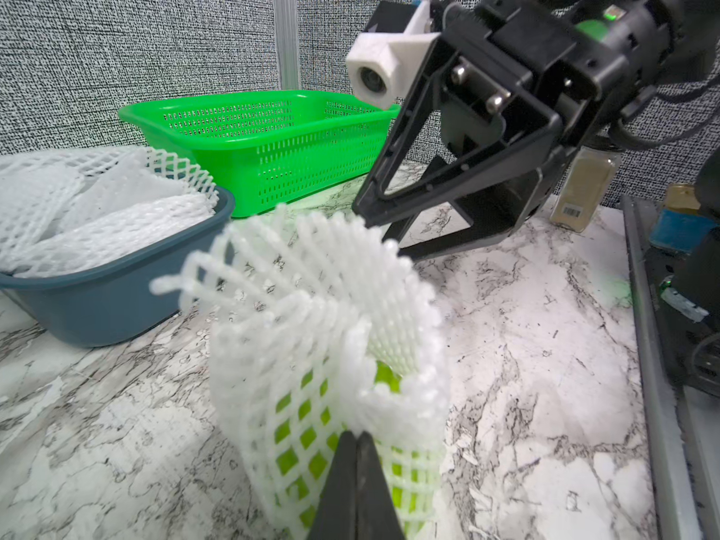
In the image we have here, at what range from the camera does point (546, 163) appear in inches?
5.90

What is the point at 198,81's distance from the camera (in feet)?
1.941

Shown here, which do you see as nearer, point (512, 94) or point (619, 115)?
point (512, 94)

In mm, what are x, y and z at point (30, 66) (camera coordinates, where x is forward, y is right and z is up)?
(402, -452, 261)

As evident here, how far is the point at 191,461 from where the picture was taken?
0.505ft

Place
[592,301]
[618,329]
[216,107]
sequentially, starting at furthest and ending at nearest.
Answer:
[216,107] → [592,301] → [618,329]

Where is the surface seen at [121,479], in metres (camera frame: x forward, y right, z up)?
(0.145, -0.120, -0.098)

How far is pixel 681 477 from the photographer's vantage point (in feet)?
0.553

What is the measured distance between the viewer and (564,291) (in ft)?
0.964

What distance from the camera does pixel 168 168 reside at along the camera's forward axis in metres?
0.245

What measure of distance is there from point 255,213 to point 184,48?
1.375 ft

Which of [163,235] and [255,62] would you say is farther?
[255,62]

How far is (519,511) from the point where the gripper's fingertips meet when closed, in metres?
0.115

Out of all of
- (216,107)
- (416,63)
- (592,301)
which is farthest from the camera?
(216,107)

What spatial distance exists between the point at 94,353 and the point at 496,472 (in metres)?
0.263

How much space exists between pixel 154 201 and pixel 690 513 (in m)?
0.371

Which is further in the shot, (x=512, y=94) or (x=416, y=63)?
(x=416, y=63)

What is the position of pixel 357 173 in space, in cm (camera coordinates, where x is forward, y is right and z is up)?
(49.2, -0.5, 14.5)

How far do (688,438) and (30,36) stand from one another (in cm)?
77.7

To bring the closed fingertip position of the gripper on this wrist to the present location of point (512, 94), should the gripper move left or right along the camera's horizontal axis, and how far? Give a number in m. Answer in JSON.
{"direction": "right", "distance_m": 0.065}

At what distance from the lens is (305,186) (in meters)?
0.411

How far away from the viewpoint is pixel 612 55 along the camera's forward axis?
5.06 inches

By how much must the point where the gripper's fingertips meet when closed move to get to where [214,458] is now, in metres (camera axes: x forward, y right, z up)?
(0.062, -0.075, -0.042)

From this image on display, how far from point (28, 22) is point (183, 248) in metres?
0.463

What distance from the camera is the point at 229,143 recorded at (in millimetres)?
295

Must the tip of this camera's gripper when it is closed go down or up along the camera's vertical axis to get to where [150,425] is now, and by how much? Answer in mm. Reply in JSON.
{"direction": "down", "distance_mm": 31}

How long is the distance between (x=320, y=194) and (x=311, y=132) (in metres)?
0.088
